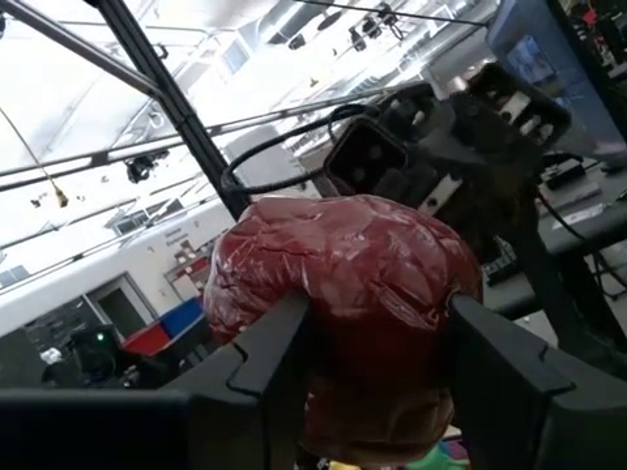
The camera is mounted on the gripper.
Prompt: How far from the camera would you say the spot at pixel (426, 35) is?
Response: Its depth is about 427.0 cm.

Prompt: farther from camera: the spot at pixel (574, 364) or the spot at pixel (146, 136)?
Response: The spot at pixel (146, 136), I'd say.

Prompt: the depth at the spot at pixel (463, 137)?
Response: Roughly 21.9 cm.

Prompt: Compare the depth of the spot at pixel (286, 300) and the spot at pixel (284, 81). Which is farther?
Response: The spot at pixel (284, 81), by depth.

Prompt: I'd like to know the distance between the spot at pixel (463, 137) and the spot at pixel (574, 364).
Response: Just about 17.4 cm.

